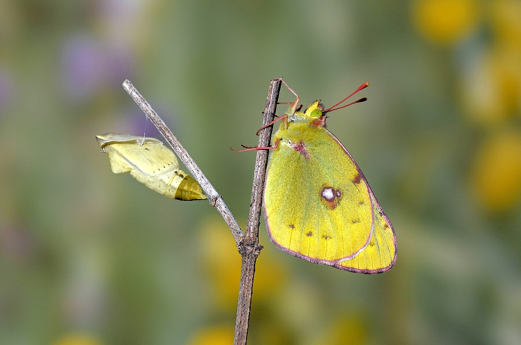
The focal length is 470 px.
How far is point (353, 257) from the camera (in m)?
0.098
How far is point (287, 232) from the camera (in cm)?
9.5
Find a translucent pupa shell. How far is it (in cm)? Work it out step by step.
Position in the image: (149, 165)
Edge pixels: (96, 135), (205, 198)
Apparent size = √((205 - 96)² + (198 - 135)²) = 126 px
Real size ≈ 2.1 cm
Depth = focal length · real size / apparent size = 470 · 2.1 / 126 = 7.8 cm
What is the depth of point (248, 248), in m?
0.069
